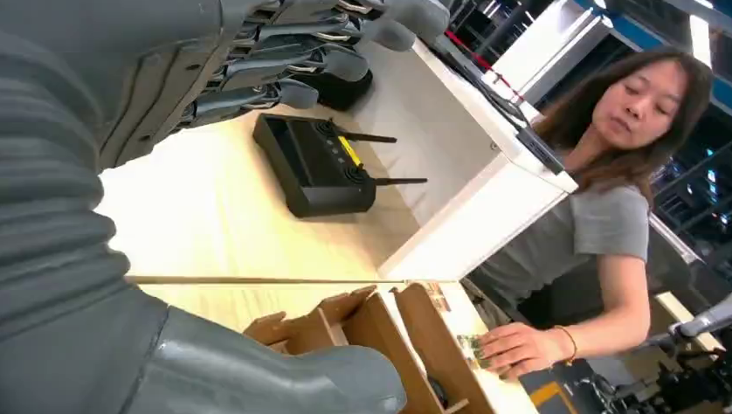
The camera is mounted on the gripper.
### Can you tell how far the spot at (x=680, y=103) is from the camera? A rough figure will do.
62 centimeters

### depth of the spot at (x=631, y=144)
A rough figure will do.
66 centimeters

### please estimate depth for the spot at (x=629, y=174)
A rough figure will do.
67 centimeters

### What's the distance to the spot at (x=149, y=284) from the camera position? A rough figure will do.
31 centimeters

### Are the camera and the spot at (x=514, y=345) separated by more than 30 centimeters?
yes

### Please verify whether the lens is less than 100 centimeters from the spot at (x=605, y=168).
yes

